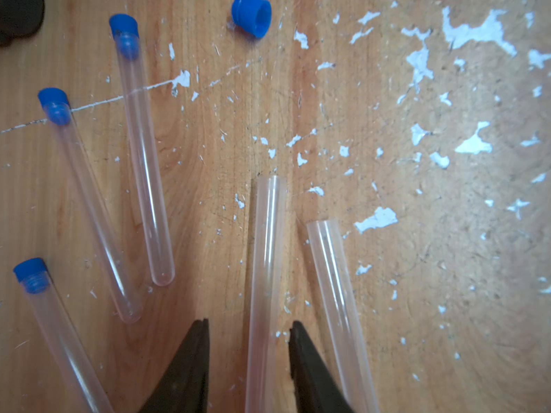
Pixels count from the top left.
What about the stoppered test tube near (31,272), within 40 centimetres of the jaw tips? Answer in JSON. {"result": true}
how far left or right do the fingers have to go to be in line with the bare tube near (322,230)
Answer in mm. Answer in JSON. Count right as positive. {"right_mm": 36}
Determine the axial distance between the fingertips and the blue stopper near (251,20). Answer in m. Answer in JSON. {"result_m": 0.093}
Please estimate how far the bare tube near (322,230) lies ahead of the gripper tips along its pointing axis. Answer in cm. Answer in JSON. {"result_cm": 3.8}
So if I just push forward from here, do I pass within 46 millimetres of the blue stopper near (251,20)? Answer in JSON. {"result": false}
